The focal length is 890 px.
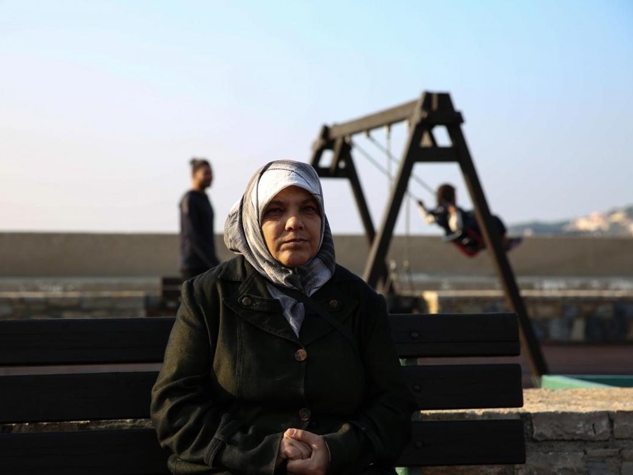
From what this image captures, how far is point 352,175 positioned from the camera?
858cm

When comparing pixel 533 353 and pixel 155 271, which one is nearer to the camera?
pixel 533 353

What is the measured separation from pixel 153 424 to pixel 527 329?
4.35m

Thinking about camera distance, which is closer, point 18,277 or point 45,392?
point 45,392

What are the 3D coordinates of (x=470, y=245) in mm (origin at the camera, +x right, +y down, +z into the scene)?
(1427, 74, 8291)

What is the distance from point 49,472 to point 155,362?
0.45 metres

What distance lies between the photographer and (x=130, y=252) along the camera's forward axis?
17.0 m

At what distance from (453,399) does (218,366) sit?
909 mm

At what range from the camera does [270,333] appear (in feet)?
7.83

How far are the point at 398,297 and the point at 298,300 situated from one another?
579 cm

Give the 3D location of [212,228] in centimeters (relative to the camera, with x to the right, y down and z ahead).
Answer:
(-86, -8, 737)

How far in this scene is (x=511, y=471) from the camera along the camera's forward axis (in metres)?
3.27

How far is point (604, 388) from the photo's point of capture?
4.14 meters

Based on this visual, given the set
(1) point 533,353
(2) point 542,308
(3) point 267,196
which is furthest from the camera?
(2) point 542,308

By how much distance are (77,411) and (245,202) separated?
2.72 ft

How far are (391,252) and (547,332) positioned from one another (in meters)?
6.72

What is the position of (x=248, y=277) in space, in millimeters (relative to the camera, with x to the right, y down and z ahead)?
(-187, 111, 2459)

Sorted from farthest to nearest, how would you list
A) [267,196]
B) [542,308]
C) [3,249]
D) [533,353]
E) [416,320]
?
1. [3,249]
2. [542,308]
3. [533,353]
4. [416,320]
5. [267,196]

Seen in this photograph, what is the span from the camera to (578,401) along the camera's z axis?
11.6ft

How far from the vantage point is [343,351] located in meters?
2.41

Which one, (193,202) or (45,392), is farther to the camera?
(193,202)

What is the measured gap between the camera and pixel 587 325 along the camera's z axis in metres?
10.6

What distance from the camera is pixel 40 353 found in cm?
265
